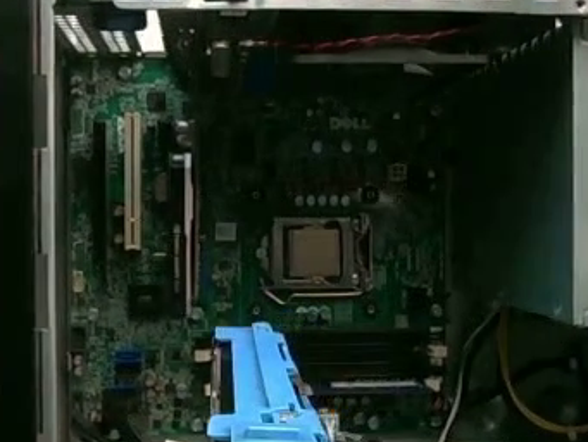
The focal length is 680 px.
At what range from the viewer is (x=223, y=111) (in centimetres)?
43.7

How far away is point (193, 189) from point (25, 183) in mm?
111

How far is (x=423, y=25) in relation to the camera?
0.303 meters

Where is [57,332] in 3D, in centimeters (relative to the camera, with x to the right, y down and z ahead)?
(-10.4, 4.9, 29.2)

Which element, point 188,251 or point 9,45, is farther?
point 188,251

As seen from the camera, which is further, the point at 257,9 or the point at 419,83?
the point at 419,83

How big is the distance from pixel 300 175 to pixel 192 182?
0.318ft

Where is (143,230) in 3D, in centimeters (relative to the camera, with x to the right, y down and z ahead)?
(-9.6, 0.6, 42.9)

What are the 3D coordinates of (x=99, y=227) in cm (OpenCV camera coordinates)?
(-12.5, 0.4, 42.6)

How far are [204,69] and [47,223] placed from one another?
0.190m

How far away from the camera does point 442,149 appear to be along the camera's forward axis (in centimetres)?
45.9

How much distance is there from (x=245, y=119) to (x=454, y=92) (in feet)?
0.454

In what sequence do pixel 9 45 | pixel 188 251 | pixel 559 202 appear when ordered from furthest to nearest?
pixel 188 251
pixel 559 202
pixel 9 45

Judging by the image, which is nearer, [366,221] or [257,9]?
[257,9]

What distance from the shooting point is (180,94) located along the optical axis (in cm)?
43.3

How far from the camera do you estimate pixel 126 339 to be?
430mm

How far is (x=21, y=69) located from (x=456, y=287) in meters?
0.313

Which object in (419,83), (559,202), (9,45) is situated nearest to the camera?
(9,45)

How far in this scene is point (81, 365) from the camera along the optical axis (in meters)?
0.423

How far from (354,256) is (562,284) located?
0.146 meters

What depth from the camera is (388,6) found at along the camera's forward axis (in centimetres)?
29.1

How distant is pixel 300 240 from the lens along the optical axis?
44.1 centimetres

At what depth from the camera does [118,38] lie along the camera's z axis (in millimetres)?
380
